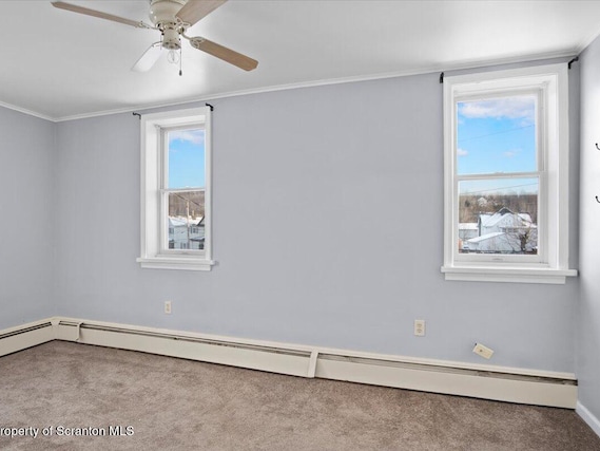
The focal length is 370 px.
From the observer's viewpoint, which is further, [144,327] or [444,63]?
[144,327]

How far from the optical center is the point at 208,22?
220 centimetres

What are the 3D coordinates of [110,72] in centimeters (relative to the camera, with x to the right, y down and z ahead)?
(-151, -121, 290)

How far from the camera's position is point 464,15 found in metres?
2.19

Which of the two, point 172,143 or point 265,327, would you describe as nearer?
point 265,327

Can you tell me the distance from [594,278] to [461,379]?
1.10 metres

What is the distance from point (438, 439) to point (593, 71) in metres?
2.47

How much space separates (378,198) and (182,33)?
1834 millimetres

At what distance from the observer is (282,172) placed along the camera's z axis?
3275 mm

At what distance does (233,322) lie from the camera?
3.40 m

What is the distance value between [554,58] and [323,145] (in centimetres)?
172

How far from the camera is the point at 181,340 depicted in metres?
3.51

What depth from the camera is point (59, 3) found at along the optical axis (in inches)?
65.9

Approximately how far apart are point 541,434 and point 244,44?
3.08 meters

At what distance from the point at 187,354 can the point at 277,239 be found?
1400mm

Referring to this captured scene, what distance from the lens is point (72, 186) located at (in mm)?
4045

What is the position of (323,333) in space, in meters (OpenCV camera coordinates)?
(0.19, 0.91, 3.15)

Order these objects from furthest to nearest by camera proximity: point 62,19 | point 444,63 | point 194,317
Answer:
point 194,317 > point 444,63 > point 62,19

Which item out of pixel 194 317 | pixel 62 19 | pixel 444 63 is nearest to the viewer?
pixel 62 19

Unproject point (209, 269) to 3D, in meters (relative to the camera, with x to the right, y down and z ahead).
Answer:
(-0.85, 0.42, 3.47)

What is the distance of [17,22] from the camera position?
217cm

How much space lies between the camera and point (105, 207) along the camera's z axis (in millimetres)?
3902

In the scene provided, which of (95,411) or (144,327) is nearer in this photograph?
(95,411)
